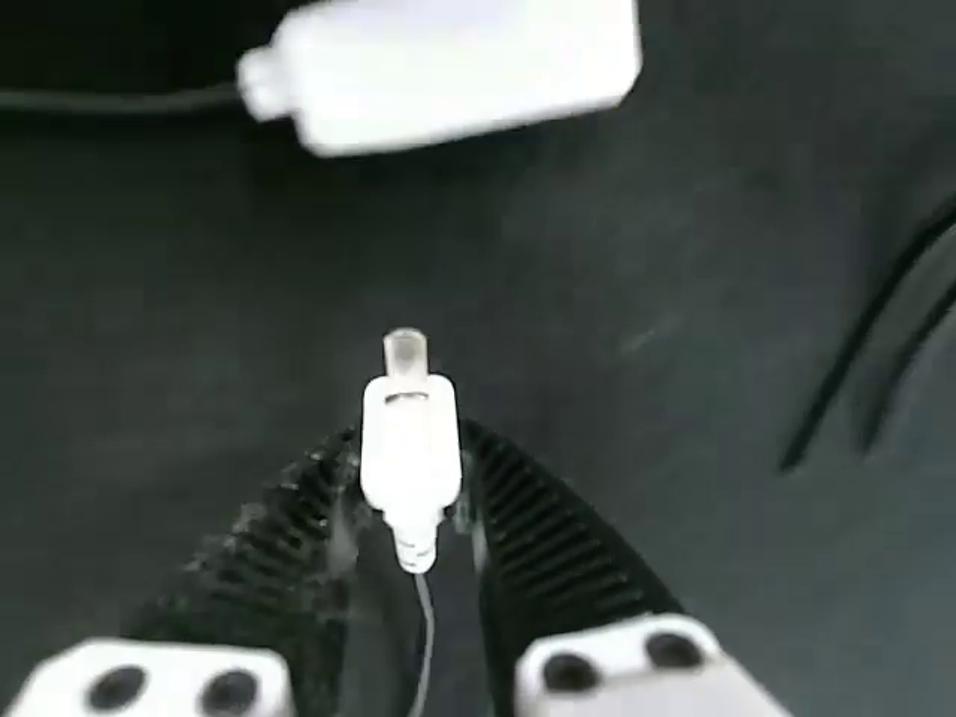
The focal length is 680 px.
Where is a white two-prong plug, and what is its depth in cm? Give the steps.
Position in the image: (405, 418)
Endpoints: (362, 451), (459, 451)
Apparent span = 459 - 362 = 97 px
Actual span ≈ 1.6 cm
Distance from the camera = focal length × actual span / apparent span = 680 × 1.6 / 97 = 11.2 cm
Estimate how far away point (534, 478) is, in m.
0.114
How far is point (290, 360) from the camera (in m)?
0.139
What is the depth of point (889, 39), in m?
0.148
